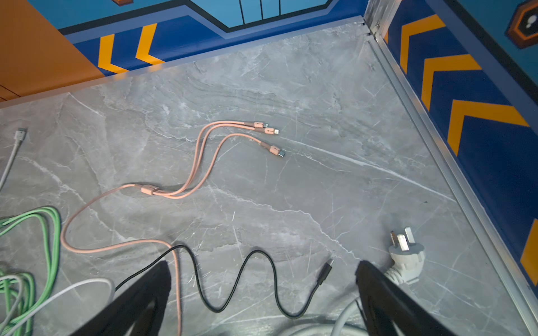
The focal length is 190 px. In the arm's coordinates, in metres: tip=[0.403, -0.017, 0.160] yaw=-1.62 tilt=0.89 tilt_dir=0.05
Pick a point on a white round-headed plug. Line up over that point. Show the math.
White round-headed plug: pixel (405, 256)
Going straight down, the gripper lands at: (277, 261)
Error right in the picture ≈ 0.133 m
Error up in the picture ≈ 0.008 m
Picture right, in the arm's axes = (cos(yaw), sin(yaw)) = (cos(-1.62), sin(-1.62)) = (-0.049, -0.999)
Picture up, in the arm's axes = (-sin(yaw), cos(yaw)) = (0.999, -0.049)
Move = error right × picture right + error up × picture up = 0.133 × (-0.049, -0.999) + 0.008 × (0.999, -0.049) = (0.001, -0.133) m
New position = tip + move = (0.403, -0.017) + (0.001, -0.133) = (0.404, -0.150) m
Distance to move = √(0.001² + (-0.133)²) = 0.133 m
Lined up before the move (within 0.02 m)? 0.133 ≥ 0.02, so no
